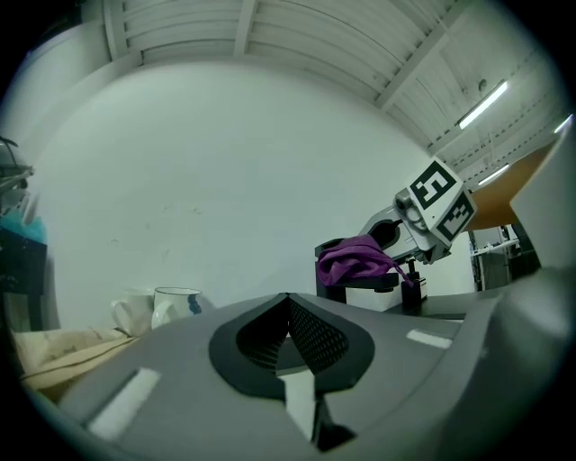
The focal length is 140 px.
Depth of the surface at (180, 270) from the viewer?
21.5 centimeters.
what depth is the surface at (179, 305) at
14.5 centimeters.
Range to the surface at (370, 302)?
31.0 centimeters.
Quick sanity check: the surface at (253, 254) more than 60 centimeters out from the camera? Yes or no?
No.
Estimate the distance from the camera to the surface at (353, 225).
37.1 centimeters.
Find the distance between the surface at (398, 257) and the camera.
15.9 centimeters.
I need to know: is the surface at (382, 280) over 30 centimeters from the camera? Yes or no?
No.
